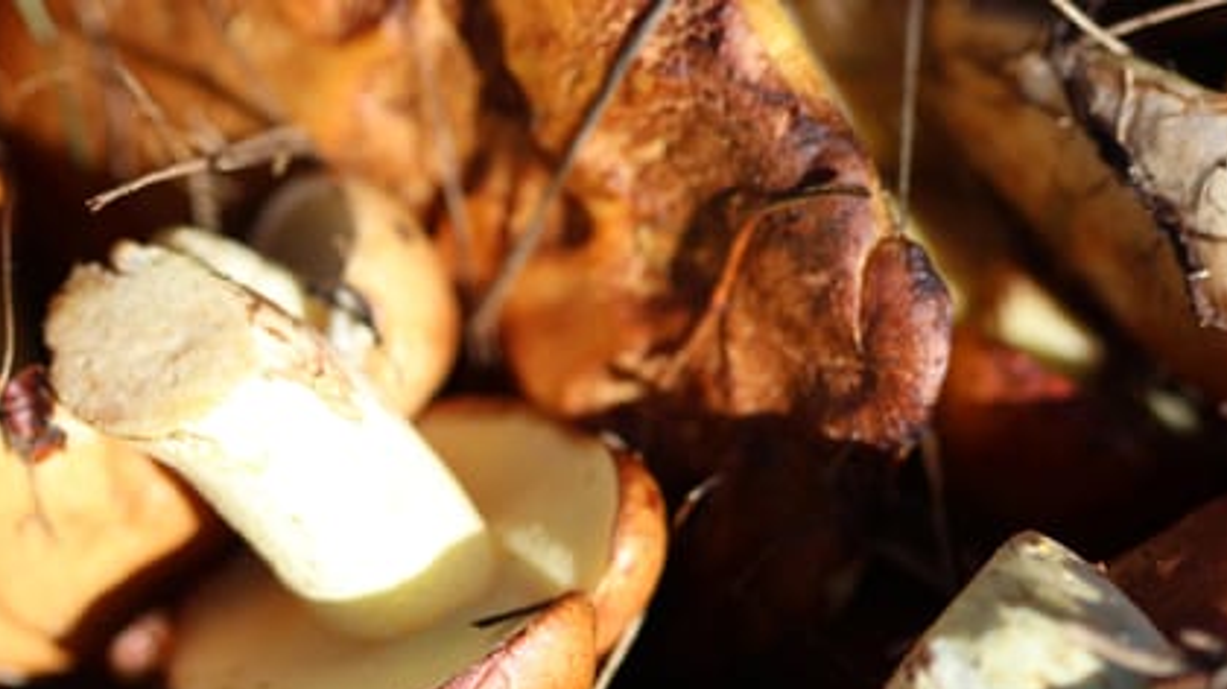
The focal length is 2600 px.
How wide do my fingers need to spread to hold the white mushroom stem near <270, 436>? I need it in cm. Answer in a sentence. -> To grasp the white mushroom stem near <270, 436>, the gripper must open about 2.0 cm.
Figure out the length of the white mushroom stem near <270, 436>. I need it in cm. Answer in a sentence. -> At its longest, the white mushroom stem near <270, 436> measures roughly 5.4 cm.
Distance of the mushroom near <363, 544> from the lens? I need it in cm. Answer in a sentence. -> The mushroom near <363, 544> appears at a camera distance of 28.3 cm.
